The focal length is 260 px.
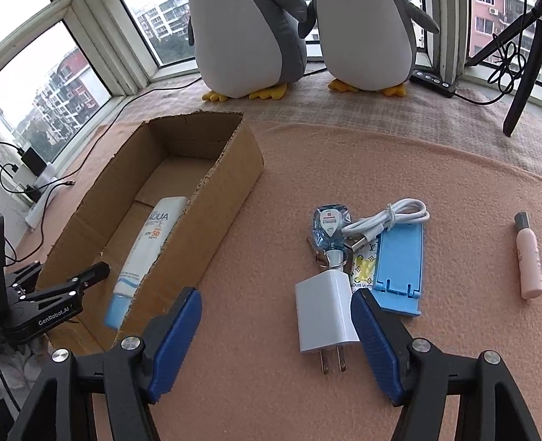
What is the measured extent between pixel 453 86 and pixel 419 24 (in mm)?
103

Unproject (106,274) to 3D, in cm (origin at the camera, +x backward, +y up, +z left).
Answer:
(-24.2, -5.8, 18.0)

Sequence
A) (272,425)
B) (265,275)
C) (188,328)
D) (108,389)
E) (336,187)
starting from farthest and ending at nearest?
(336,187) → (265,275) → (272,425) → (188,328) → (108,389)

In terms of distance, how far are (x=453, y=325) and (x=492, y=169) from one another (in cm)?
16.3

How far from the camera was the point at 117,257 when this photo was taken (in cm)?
26.1

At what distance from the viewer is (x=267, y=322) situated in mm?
183

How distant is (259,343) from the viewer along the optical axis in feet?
0.576

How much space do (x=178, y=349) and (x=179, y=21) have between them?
0.642 m

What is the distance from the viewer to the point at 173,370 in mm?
73

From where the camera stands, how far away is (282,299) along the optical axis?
0.622 feet

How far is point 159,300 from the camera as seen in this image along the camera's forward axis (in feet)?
0.555

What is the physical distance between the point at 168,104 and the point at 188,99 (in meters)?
0.054

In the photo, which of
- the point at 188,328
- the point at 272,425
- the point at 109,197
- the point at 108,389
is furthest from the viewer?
the point at 109,197

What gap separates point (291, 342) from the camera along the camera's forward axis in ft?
0.556

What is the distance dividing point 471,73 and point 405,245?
1.041ft

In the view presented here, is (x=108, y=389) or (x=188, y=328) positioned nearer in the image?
(x=108, y=389)

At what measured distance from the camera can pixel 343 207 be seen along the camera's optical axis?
199 mm

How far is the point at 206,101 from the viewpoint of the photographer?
41.0 cm

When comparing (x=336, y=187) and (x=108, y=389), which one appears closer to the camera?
(x=108, y=389)

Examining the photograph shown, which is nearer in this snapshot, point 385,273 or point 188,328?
point 188,328

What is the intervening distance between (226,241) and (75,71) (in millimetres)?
671

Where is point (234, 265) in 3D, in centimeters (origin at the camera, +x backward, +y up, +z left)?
(-21.7, -3.8, 3.1)

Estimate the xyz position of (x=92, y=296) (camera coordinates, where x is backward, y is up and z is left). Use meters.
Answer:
(-0.241, -0.086, 0.205)
